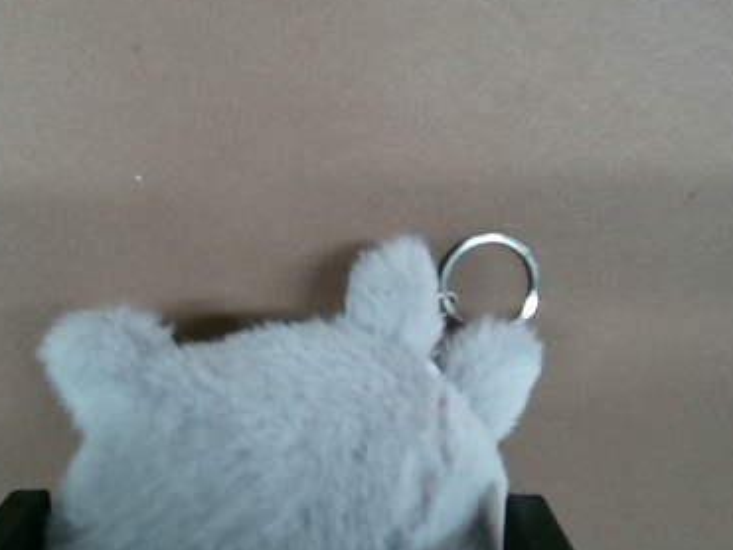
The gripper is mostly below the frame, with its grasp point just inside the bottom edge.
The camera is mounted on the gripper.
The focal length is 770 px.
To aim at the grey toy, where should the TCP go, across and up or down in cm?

right 0.3, then up 2.4

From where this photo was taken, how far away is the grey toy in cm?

12.7

